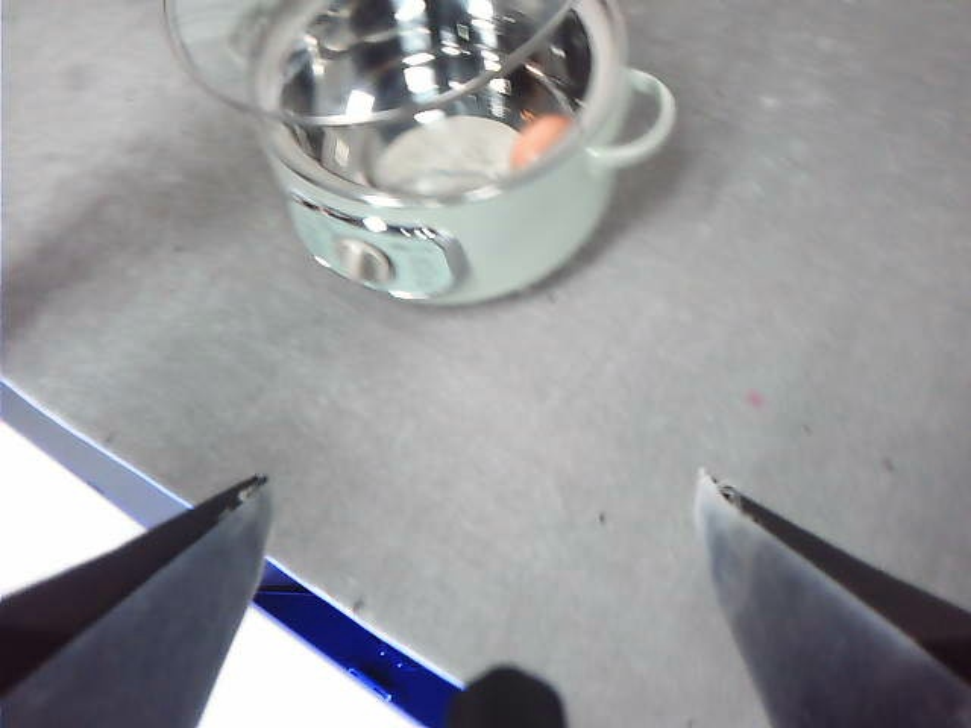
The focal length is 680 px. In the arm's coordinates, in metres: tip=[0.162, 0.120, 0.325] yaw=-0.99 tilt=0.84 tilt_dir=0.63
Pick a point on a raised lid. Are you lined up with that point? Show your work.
Raised lid: pixel (366, 62)
Spot straight below the gripper: (520, 639)
Offset right in the picture ≈ -0.108 m
Offset up in the picture ≈ 0.378 m
Picture right, in the arm's axes = (cos(yaw), sin(yaw)) = (cos(-0.99), sin(-0.99)) = (0.549, -0.836)
Picture up, in the arm's axes = (-sin(yaw), cos(yaw)) = (0.836, 0.549)
Move = offset right * picture right + offset up * picture up = -0.108 * (0.549, -0.836) + 0.378 * (0.836, 0.549) = (0.257, 0.298) m
New position = tip + move = (0.162, 0.120) + (0.257, 0.298) = (0.419, 0.418) m
Length of the move = sqrt(0.257^2 + 0.298^2) = 0.394 m
Lined up (within 0.02 m)? 0.394 >= 0.02, so no
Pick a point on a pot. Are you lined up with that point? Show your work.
Pot: pixel (501, 228)
Spot straight below the gripper: (520, 639)
Offset right in the picture ≈ -0.009 m
Offset up in the picture ≈ 0.219 m
Picture right, in the arm's axes = (cos(yaw), sin(yaw)) = (cos(-0.99), sin(-0.99)) = (0.549, -0.836)
Picture up, in the arm's axes = (-sin(yaw), cos(yaw)) = (0.836, 0.549)
Move = offset right * picture right + offset up * picture up = -0.009 * (0.549, -0.836) + 0.219 * (0.836, 0.549) = (0.178, 0.128) m
New position = tip + move = (0.162, 0.120) + (0.178, 0.128) = (0.340, 0.248) m
Length of the move = sqrt(0.178^2 + 0.128^2) = 0.219 m
Lined up (within 0.02 m)? 0.219 >= 0.02, so no
